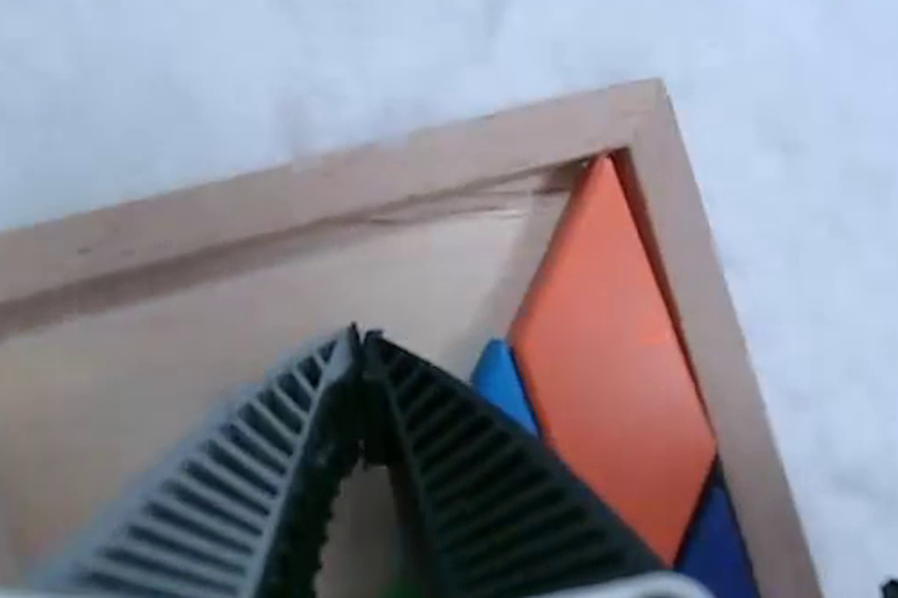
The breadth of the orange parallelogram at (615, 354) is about 2.6cm.
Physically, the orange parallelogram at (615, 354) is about 5.1cm in length.
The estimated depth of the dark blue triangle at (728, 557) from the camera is 12.0cm.
